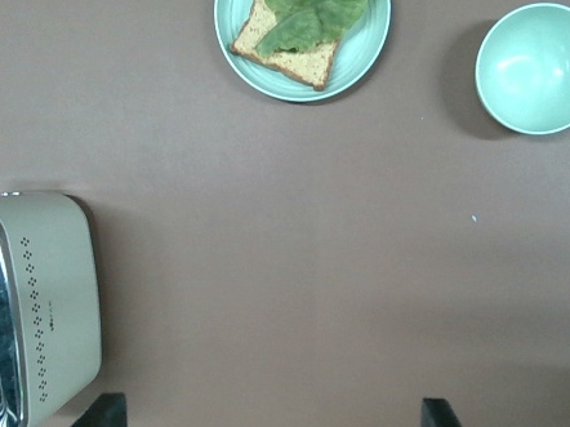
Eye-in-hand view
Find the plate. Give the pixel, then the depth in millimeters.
column 372, row 40, 572 millimeters
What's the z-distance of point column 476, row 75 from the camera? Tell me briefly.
Around 527 millimeters.
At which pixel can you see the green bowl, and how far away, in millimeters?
column 539, row 67, 557 millimeters
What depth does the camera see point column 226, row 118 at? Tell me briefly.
Point column 226, row 118 sits about 611 millimeters away.
